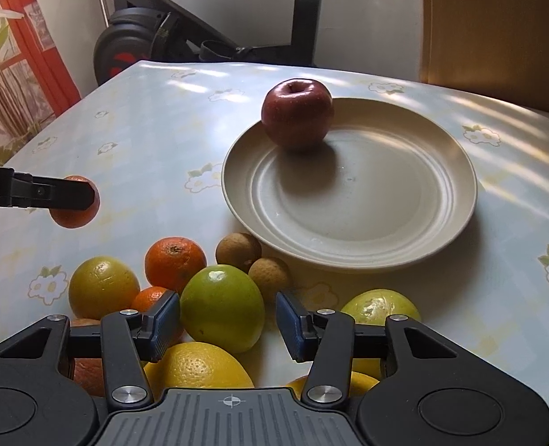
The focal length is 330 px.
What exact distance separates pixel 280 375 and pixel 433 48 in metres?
0.44

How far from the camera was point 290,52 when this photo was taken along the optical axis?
771 millimetres

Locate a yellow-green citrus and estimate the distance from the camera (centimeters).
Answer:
(103, 286), 17.5 centimeters

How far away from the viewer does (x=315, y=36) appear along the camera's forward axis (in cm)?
72.4

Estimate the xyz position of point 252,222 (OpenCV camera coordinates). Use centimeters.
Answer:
(-1.5, 0.0, 22.6)

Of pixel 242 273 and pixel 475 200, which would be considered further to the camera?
pixel 475 200

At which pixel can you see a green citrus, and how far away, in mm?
[222,309], 138 mm

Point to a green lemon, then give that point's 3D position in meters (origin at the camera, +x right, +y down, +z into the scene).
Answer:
(381, 306), at (0.052, 0.039, 0.150)

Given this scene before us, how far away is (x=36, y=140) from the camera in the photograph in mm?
421

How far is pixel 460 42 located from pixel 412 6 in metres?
0.61

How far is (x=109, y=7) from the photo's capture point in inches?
40.47

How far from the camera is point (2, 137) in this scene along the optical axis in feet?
1.96

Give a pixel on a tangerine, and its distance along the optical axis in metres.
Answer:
(175, 262), 0.195 metres

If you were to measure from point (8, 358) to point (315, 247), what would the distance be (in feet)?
0.62

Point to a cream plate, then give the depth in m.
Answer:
(399, 220), 0.229 m

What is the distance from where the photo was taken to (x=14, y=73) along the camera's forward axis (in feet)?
1.88

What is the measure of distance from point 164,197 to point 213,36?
719mm

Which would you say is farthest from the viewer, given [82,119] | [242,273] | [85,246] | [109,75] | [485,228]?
[109,75]

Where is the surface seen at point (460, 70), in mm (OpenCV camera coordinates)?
(268, -207, 378)

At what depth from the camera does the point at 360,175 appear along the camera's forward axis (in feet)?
0.86

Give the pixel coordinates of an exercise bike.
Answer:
(199, 37)

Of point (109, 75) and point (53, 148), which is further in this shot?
point (109, 75)

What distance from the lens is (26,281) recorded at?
9.09 inches
